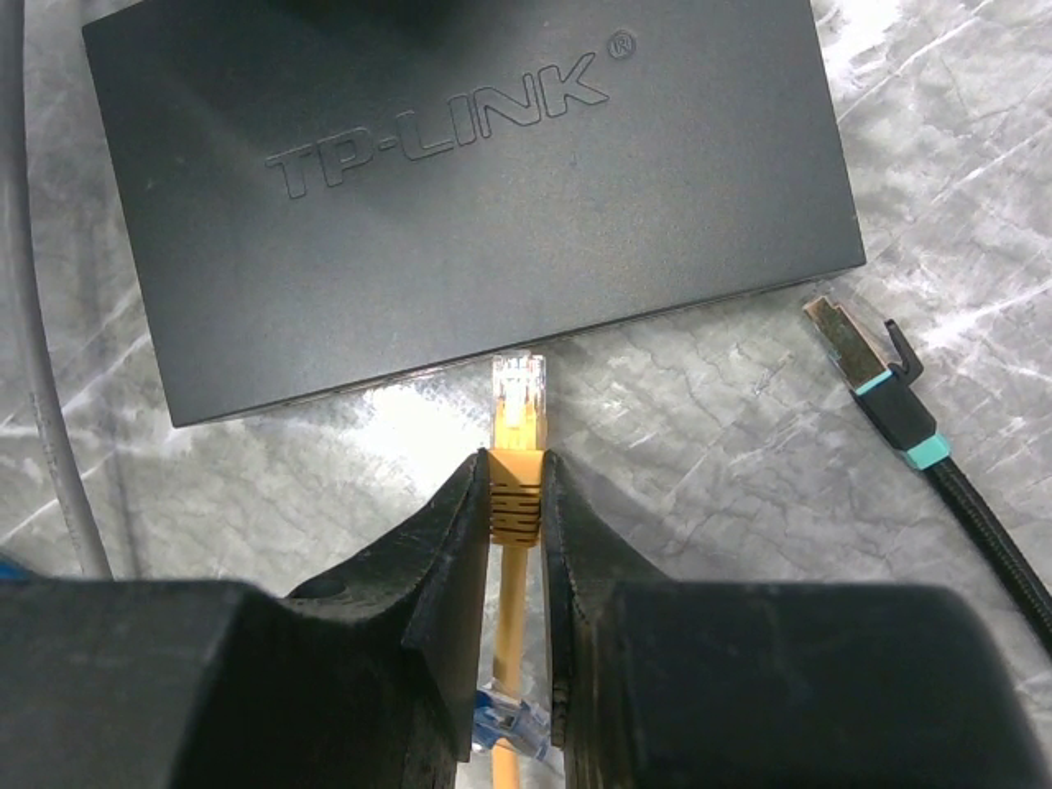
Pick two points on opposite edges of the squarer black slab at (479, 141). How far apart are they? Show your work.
Physical size ≈ 15.8 cm
Edges: (128, 221), (820, 64)
Size in pixels = √((820 - 128)² + (221 - 64)²) = 710 px
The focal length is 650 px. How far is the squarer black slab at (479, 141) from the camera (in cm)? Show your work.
Depth = focal length · physical size / size in pixels = 650 · 15.8 / 710 = 14.5 cm
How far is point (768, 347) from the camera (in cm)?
15.0
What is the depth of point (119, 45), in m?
0.152
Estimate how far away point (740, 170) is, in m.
0.126
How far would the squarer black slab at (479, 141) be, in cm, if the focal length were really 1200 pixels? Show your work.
Depth = focal length · physical size / size in pixels = 1200 · 15.8 / 710 = 26.7 cm
